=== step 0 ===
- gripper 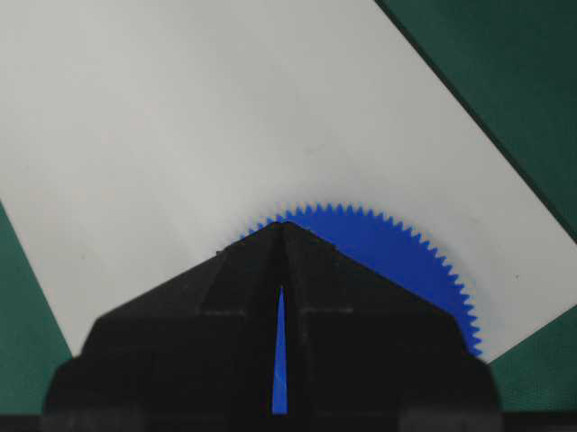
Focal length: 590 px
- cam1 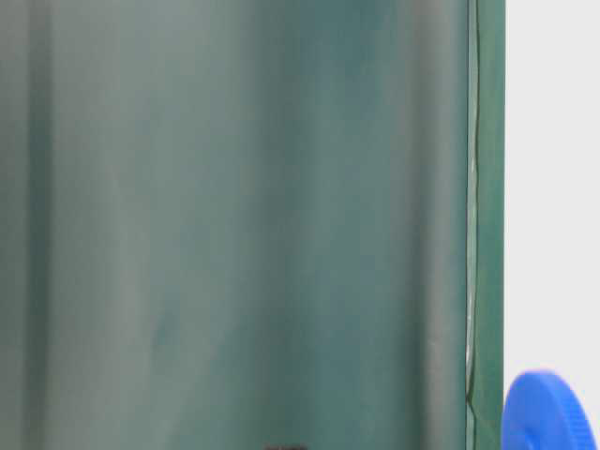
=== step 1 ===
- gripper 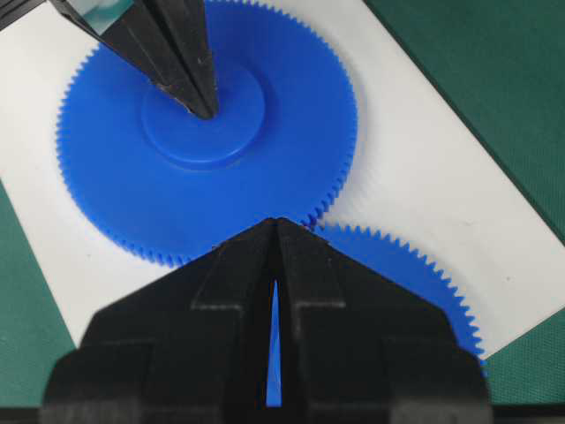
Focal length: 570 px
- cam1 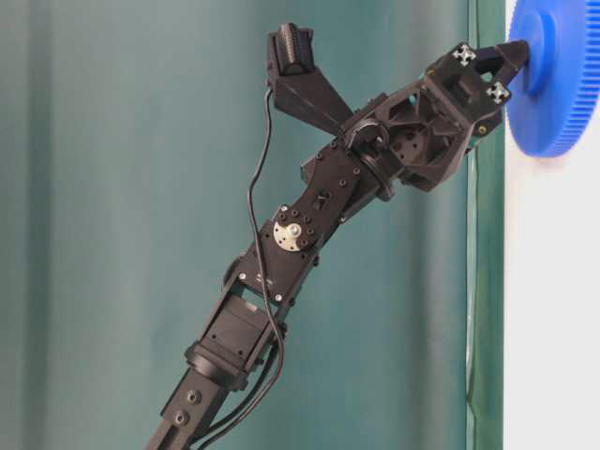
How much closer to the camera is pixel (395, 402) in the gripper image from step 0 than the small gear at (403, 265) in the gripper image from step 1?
205 millimetres.
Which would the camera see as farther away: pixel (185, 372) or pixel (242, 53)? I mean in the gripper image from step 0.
Pixel (242, 53).
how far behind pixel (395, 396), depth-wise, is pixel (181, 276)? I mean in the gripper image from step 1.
34 millimetres.
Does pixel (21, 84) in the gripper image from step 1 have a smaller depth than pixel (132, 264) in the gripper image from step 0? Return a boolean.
False
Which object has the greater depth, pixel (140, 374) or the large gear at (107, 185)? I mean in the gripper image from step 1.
The large gear at (107, 185).
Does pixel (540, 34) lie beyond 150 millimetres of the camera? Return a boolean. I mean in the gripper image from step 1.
True
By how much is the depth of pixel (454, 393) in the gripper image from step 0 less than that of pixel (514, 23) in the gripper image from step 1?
250 millimetres.
